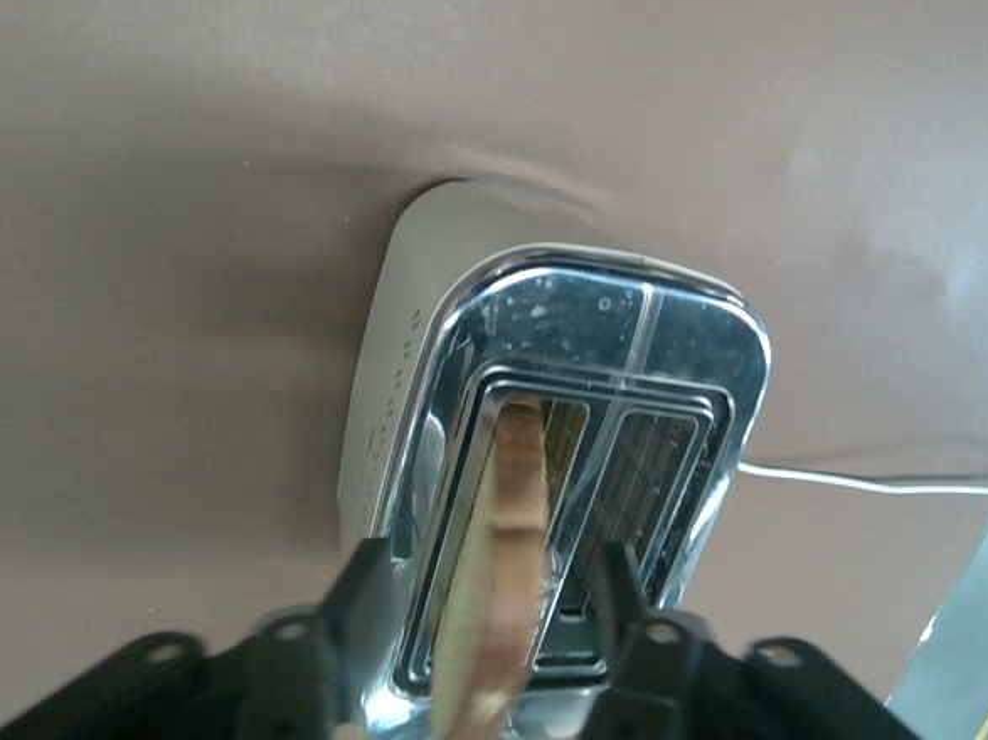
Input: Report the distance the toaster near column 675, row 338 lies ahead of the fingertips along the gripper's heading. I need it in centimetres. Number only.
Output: 10.1
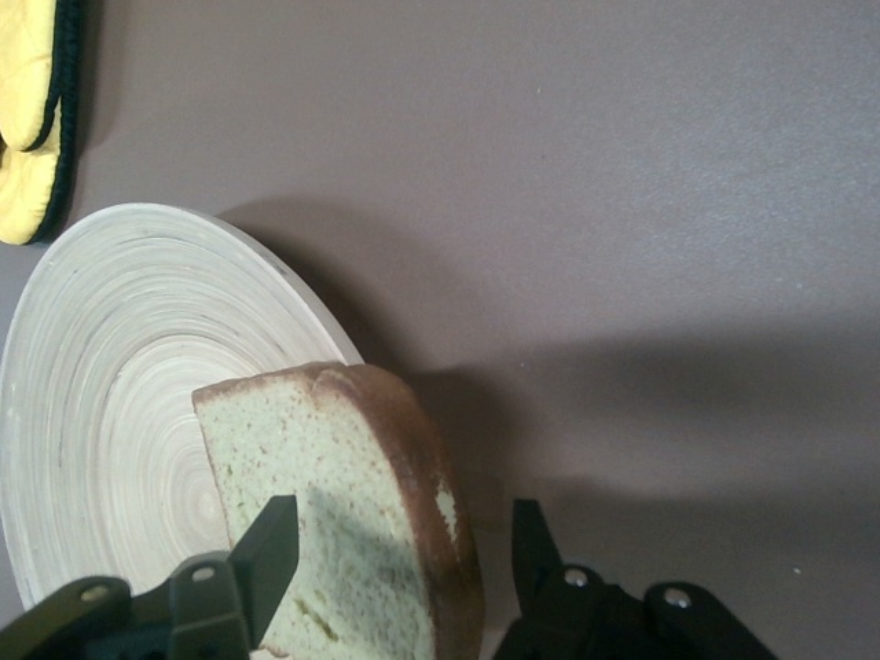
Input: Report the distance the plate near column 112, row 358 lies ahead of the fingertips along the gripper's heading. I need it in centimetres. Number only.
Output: 12.3
